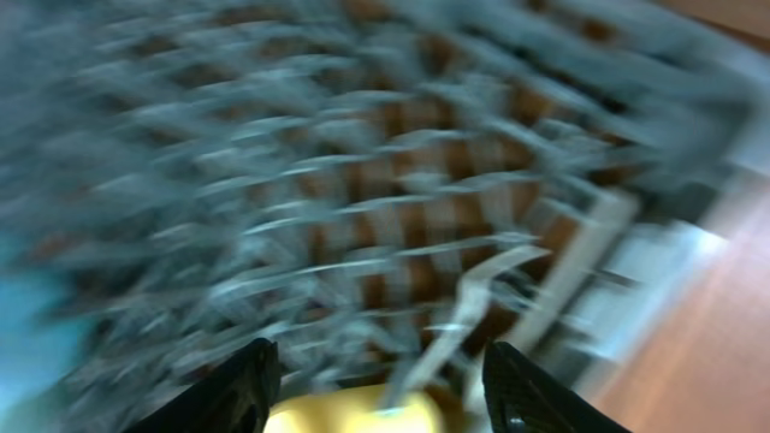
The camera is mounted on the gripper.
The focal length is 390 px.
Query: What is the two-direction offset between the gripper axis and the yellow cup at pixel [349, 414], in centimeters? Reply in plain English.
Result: The sideways and vertical offset from the gripper's axis to the yellow cup at pixel [349, 414] is 1.6 centimeters to the left and 10.3 centimeters down.
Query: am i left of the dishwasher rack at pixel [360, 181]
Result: nope
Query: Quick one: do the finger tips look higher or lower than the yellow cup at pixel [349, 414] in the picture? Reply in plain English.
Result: In the picture, the finger tips appear higher than the yellow cup at pixel [349, 414].
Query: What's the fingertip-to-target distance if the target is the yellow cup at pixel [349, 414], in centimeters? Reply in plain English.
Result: The yellow cup at pixel [349, 414] is located 12.4 centimeters from the end effector's fingertips.
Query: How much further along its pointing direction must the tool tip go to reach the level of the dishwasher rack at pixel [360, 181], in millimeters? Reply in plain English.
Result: Looking down the gripper's axis, the fingertips are behind the dishwasher rack at pixel [360, 181] by 197 millimeters.
